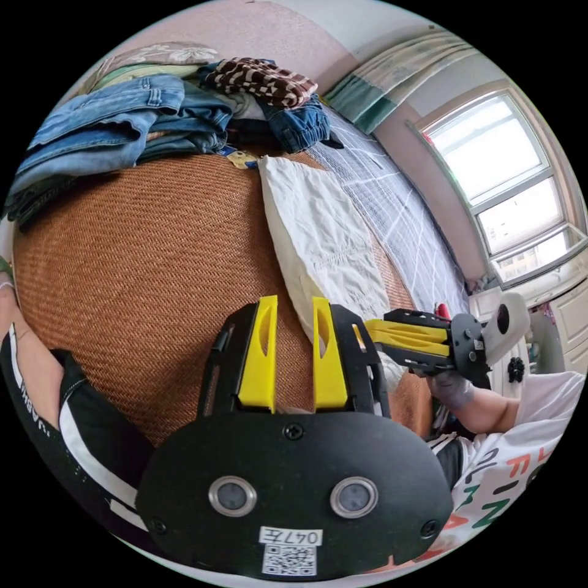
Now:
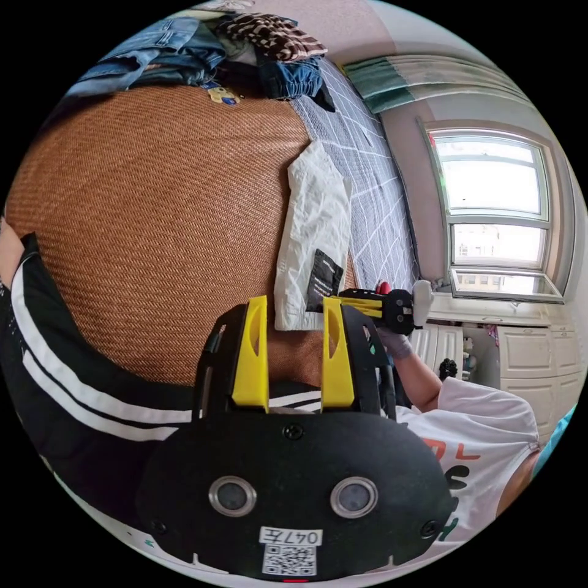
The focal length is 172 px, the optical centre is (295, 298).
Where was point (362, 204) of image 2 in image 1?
[400, 233]
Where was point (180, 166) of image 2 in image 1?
[233, 255]
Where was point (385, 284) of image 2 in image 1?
[442, 306]
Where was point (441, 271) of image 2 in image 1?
[483, 267]
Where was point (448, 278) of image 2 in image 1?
[492, 272]
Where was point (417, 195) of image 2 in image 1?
[436, 199]
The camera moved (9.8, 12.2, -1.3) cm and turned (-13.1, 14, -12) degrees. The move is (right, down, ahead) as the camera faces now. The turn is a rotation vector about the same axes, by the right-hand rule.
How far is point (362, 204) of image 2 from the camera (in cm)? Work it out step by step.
Same point in image 1: (400, 233)
Lens distortion: too large to triangulate
Depth ~ 108.4 cm
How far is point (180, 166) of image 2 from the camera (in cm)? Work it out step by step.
Same point in image 1: (233, 255)
Lens distortion: too large to triangulate
Depth ~ 28.1 cm
